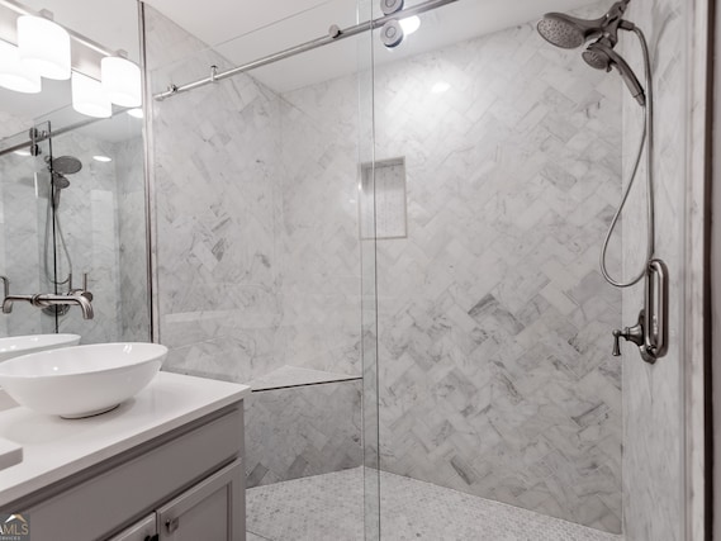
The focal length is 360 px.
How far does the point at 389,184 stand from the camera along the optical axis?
2206 millimetres

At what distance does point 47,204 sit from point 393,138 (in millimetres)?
1679

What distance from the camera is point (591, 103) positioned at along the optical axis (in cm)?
172

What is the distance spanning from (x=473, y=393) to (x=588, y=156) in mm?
1338

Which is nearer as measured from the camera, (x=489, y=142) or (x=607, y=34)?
(x=607, y=34)

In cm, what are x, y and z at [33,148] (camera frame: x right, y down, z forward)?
(-113, -42, 123)

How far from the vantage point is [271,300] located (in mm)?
2348

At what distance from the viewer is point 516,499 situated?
189 centimetres

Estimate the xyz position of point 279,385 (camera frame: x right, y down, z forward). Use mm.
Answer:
(-461, 653, 2030)

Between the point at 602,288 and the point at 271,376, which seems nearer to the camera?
the point at 602,288

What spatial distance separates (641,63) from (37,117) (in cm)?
222

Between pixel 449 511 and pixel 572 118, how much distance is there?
2068mm

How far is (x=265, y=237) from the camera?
7.62ft

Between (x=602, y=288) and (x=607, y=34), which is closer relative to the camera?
(x=607, y=34)

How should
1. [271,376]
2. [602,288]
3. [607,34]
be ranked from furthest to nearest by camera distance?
[271,376] → [602,288] → [607,34]

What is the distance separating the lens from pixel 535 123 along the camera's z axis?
1837 millimetres

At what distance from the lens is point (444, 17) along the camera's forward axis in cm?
182

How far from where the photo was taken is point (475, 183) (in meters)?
1.98

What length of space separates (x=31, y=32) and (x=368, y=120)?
1.36m

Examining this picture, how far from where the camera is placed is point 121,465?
871mm

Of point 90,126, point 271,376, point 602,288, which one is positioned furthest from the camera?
point 271,376

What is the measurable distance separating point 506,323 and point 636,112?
1085 mm

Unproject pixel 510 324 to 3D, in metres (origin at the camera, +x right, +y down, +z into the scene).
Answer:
(0.79, 0.29, 1.92)
